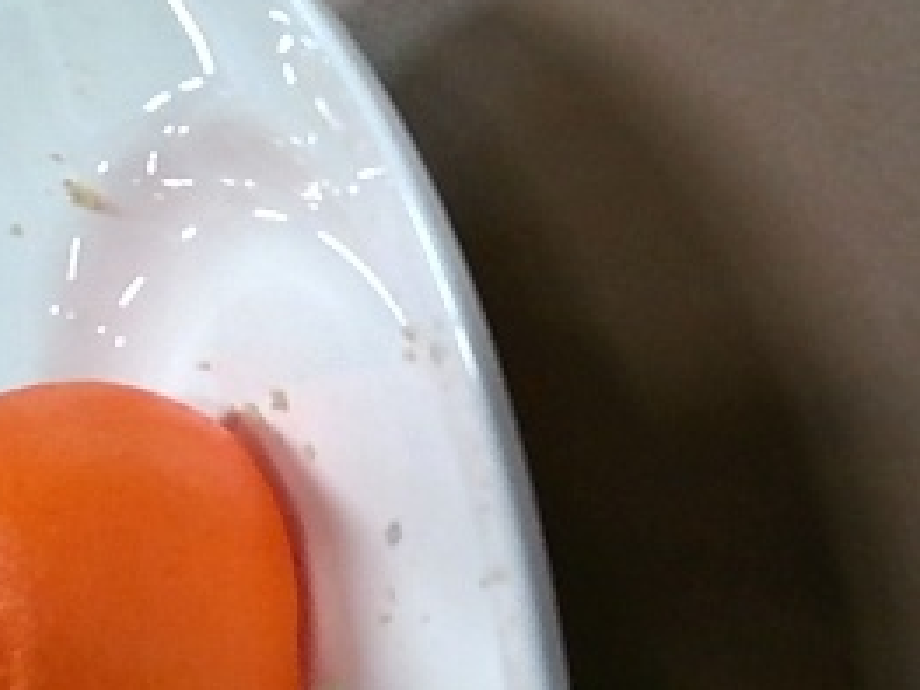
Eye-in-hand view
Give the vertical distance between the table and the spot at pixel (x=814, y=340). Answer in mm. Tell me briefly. Relative to the table, the height of the spot at pixel (x=814, y=340) is 0mm.
